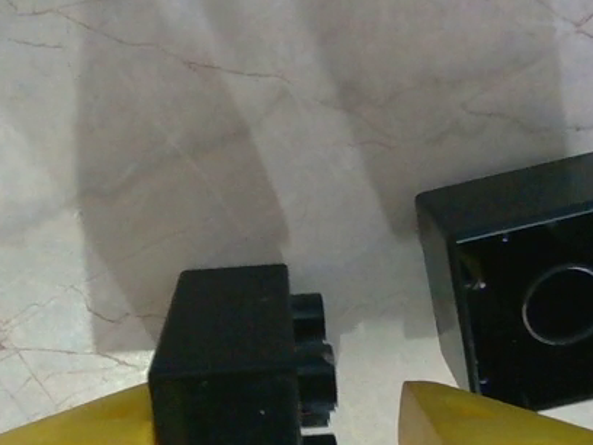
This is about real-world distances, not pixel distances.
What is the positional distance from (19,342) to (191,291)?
37 mm

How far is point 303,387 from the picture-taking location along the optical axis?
0.081 m

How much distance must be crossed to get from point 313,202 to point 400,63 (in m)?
0.027

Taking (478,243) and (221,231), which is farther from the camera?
(221,231)

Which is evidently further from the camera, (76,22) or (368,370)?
(368,370)

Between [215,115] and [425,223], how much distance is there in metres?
0.038

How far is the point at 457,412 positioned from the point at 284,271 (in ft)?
0.117

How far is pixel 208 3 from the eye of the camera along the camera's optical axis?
86mm

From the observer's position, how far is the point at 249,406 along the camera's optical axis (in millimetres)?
75

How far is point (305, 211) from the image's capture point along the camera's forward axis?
9.9cm

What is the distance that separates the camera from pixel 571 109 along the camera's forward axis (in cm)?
9.5

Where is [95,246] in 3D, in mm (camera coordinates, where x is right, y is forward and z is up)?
(-35, 99, -4)

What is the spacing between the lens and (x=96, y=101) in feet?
0.296

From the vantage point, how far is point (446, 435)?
0.072m

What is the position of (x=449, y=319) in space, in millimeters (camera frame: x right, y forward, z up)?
(23, 87, -15)

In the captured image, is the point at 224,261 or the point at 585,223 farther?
the point at 224,261

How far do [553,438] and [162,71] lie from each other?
0.075 metres

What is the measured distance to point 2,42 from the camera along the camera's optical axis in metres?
0.087

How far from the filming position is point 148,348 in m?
0.107

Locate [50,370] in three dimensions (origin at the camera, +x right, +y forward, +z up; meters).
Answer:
(-0.046, 0.107, -0.028)

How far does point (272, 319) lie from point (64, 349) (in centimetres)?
4.6
